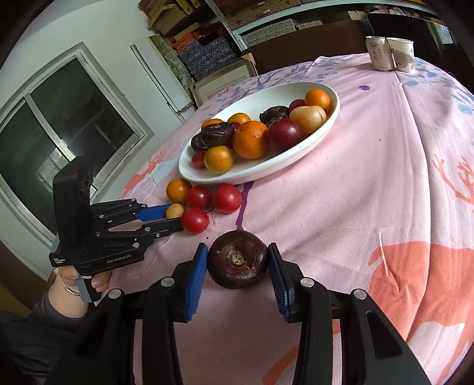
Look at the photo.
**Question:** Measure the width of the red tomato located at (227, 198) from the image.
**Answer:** Roughly 0.029 m.

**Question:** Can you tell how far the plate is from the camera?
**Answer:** The depth is 0.284 m.

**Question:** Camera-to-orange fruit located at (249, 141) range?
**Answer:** 0.193 m, roughly.

